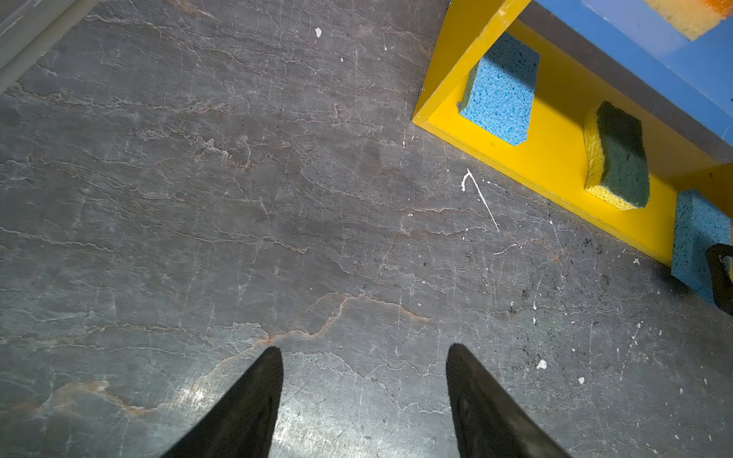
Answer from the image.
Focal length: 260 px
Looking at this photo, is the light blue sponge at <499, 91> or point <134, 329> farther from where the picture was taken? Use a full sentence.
Of the light blue sponge at <499, 91> and point <134, 329>, the one sitting further away is the light blue sponge at <499, 91>.
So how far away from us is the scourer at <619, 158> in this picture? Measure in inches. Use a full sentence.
From the viewpoint of this photo, the scourer at <619, 158> is 11.5 inches away.
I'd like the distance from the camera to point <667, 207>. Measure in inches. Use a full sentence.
The depth of point <667, 207> is 13.4 inches.
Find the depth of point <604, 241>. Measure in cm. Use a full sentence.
Along the camera's viewing axis, point <604, 241> is 31.1 centimetres out.
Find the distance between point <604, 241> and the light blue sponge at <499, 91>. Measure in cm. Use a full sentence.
From point <604, 241> to the light blue sponge at <499, 91> it is 21.7 centimetres.
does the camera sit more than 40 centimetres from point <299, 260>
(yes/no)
no
